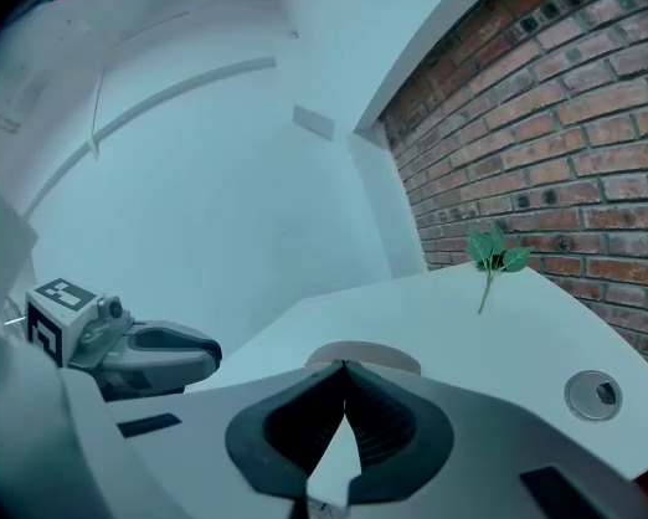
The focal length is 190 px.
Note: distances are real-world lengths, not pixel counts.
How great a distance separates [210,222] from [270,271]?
0.358 m

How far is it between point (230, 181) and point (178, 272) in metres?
0.489

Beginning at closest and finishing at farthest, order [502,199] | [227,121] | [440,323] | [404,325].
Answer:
[440,323] < [404,325] < [502,199] < [227,121]

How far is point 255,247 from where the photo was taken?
838mm

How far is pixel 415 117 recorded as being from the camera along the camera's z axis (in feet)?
1.874

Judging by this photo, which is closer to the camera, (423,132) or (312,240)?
(423,132)

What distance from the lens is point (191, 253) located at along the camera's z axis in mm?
791

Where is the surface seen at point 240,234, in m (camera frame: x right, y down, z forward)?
(-0.383, -0.117, 0.826)

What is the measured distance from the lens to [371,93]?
1.781 ft

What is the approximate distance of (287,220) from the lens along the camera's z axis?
0.858 metres

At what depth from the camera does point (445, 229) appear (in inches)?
25.69

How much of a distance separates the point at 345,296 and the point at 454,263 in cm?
46.9

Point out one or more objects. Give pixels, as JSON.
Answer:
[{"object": "case", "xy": [360, 356]}]

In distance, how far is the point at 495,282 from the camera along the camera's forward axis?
32.1 cm

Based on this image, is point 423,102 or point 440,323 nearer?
point 440,323

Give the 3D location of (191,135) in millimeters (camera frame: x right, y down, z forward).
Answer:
(-683, -626, 765)

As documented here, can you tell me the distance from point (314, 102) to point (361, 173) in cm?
43.6

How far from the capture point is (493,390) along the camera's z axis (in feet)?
0.425
